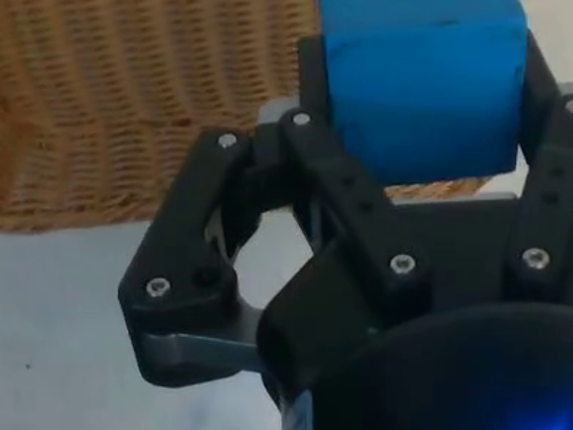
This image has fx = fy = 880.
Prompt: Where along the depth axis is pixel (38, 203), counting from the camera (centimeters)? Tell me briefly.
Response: The scene depth at pixel (38, 203) is 47.9 centimetres.

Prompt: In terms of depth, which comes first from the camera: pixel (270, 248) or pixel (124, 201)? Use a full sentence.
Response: When pixel (270, 248) and pixel (124, 201) are compared by distance to the camera, the closer is pixel (124, 201).

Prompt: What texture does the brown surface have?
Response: A woven wicker texture

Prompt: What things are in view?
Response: A gripper, blue block and wicker basket

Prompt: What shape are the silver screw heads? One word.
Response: Round

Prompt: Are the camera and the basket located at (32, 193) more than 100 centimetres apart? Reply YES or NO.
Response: NO

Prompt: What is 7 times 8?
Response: It's 56

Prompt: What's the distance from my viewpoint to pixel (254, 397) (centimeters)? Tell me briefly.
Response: Looking through the camera, pixel (254, 397) is about 65.4 centimetres away.

